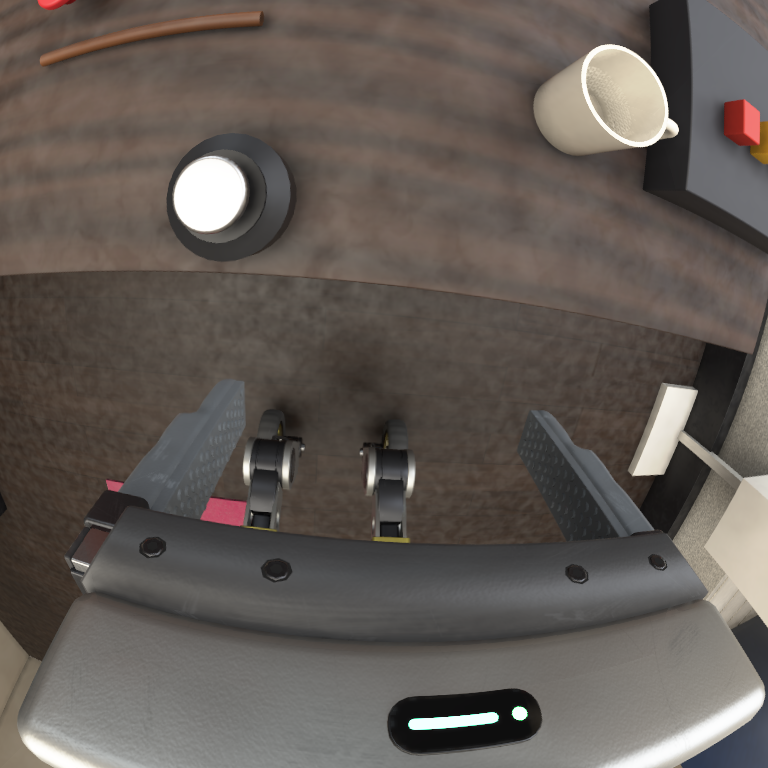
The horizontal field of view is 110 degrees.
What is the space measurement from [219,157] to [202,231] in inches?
2.19

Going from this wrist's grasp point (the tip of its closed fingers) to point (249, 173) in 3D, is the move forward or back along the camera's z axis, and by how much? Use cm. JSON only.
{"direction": "forward", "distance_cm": 11.3}

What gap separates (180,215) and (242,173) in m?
0.055

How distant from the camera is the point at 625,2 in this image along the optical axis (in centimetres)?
23.6

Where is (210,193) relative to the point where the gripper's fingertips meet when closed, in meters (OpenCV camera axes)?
(-0.126, -0.149, 0.092)

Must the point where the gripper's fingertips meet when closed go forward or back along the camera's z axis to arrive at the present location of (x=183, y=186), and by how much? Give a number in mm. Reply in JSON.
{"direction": "forward", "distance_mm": 88}

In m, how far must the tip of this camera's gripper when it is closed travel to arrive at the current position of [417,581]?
0.097

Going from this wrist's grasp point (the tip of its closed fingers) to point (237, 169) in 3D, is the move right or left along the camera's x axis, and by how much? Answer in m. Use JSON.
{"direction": "left", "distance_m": 0.105}

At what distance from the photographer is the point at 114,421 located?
118.8cm

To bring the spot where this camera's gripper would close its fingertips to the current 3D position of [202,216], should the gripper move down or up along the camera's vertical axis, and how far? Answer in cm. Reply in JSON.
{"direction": "up", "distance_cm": 13.4}

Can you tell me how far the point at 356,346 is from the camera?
1149 millimetres

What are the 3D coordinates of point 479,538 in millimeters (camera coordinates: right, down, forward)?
(383, 620, 1491)

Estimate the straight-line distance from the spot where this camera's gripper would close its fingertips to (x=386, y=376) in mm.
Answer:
1041

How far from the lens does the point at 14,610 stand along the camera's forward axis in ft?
5.634

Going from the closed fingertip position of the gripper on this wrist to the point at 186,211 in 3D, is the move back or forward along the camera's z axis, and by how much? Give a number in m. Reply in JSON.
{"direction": "forward", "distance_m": 0.095}

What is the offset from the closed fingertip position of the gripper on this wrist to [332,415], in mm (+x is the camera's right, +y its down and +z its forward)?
(-162, 84, 1079)

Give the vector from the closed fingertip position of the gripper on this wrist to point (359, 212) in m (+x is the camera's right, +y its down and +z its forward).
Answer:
(-0.024, -0.165, 0.178)

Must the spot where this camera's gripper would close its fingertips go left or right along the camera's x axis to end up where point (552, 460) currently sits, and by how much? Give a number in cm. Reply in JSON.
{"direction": "right", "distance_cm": 5.6}

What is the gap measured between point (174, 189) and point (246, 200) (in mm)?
57

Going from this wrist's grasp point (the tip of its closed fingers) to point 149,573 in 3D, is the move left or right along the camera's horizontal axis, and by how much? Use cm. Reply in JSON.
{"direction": "left", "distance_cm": 3.7}
